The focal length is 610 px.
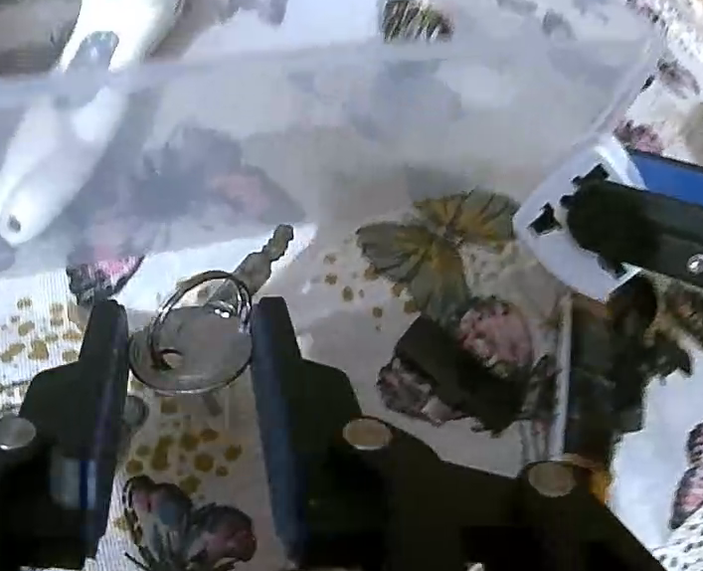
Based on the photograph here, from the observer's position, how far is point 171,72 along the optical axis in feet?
0.381

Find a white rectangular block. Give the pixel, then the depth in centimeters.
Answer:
(603, 273), 15.6 centimeters

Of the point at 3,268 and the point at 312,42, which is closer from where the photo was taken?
the point at 3,268

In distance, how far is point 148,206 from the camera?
0.506 ft

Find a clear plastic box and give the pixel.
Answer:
[540, 109]

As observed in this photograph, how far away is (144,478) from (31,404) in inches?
2.55

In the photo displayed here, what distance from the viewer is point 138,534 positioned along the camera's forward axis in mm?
134

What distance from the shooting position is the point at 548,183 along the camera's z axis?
0.161 m

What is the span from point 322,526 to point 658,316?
0.654 ft

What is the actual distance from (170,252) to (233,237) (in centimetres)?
2.0

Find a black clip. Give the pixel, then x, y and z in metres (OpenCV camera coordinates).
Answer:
(450,368), at (0.031, 0.026, 0.184)

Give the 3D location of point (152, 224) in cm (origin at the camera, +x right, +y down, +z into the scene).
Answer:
(-5.5, -1.7, 16.2)

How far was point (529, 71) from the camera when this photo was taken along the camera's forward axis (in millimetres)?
177

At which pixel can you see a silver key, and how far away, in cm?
[192, 353], 12.8 cm

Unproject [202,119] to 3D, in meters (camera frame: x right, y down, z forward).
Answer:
(-0.034, -0.038, 0.133)

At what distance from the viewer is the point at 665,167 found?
16.3 cm

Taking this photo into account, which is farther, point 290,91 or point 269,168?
point 269,168

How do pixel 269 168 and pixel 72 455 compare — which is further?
pixel 269 168

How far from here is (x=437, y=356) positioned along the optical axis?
0.185 meters

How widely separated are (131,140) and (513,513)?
10.9 centimetres

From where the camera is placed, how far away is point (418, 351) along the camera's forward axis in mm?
185
